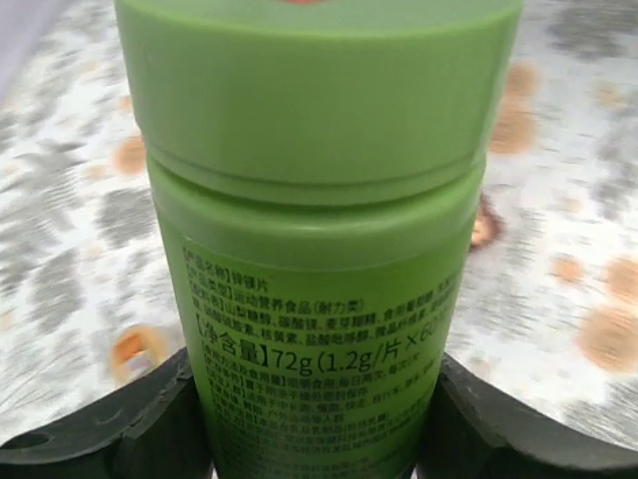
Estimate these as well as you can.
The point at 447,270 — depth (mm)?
Roughly 76 mm.
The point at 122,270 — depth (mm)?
Roughly 450 mm.
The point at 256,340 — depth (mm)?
Roughly 74 mm.
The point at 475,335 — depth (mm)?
Roughly 362 mm.
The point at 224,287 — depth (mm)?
Roughly 70 mm.
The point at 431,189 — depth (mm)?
Roughly 63 mm.
